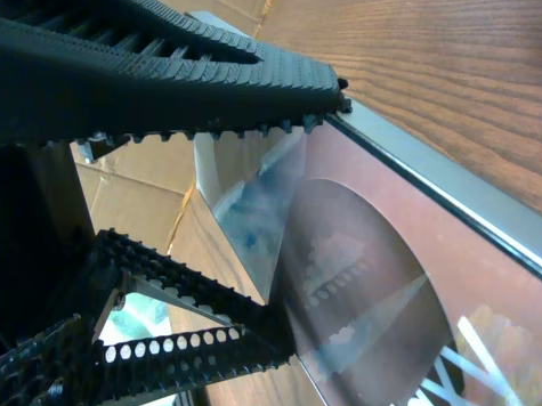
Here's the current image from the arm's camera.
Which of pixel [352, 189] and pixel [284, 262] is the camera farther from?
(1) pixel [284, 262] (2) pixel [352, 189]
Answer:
(1)
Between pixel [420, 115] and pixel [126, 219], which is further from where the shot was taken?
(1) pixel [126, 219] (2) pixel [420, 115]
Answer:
(1)
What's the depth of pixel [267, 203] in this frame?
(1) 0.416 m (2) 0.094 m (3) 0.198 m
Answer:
(2)
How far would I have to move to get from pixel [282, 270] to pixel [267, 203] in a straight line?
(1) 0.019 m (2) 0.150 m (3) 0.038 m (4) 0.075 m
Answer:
(1)
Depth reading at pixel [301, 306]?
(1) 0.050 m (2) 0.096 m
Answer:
(2)
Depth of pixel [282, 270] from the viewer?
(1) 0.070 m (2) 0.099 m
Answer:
(2)
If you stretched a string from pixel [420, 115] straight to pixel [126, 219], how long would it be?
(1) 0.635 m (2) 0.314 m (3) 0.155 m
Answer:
(1)
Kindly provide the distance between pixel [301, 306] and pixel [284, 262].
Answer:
0.012 m
